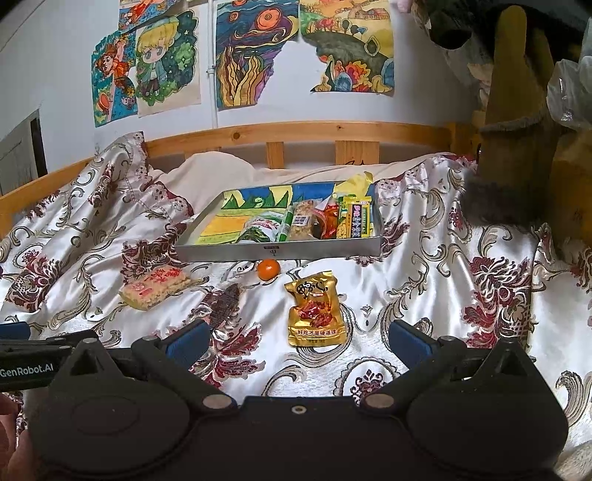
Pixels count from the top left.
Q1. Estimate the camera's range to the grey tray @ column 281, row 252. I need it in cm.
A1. I'd say 42.9 centimetres.

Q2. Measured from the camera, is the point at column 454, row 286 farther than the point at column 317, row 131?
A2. Nope.

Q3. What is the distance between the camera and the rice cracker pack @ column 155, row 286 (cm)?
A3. 36.0 centimetres.

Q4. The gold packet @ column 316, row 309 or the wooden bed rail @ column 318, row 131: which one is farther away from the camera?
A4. That would be the wooden bed rail.

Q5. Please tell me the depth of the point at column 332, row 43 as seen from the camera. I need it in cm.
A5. Around 60.8 centimetres.

